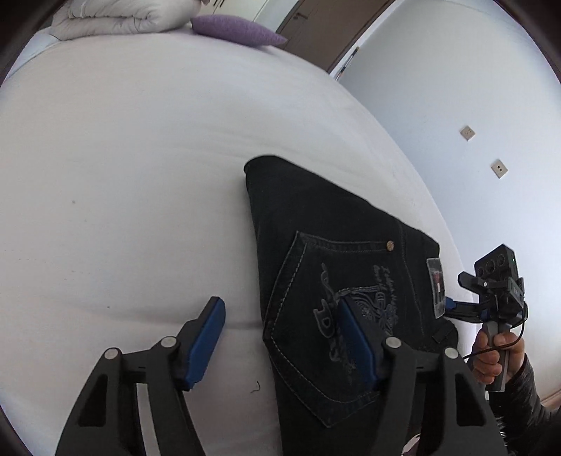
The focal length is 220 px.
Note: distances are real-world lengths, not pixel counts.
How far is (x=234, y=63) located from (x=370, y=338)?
61.9 cm

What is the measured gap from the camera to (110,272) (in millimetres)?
105

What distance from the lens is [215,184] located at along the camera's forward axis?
0.18 meters

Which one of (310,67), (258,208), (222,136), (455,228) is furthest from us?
(455,228)

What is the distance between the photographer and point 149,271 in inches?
4.70

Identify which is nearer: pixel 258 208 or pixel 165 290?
pixel 165 290

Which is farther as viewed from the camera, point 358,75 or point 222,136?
point 358,75

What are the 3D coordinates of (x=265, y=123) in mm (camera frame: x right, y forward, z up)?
(-25, 287, 176)

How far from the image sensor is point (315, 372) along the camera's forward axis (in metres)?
0.11

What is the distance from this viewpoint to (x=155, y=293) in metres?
0.12

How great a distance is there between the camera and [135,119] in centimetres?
17.6

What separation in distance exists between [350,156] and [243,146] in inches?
8.83

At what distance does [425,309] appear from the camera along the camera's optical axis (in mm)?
200

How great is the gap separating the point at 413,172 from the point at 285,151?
476 mm

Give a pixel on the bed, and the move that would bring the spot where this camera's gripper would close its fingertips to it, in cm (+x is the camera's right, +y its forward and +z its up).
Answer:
(123,174), offset (-13.4, 0.9, 9.2)

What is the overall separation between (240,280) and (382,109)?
92.79 inches

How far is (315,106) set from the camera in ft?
1.44

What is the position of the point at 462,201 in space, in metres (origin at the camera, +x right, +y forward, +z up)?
(1.256, 1.115, 0.290)
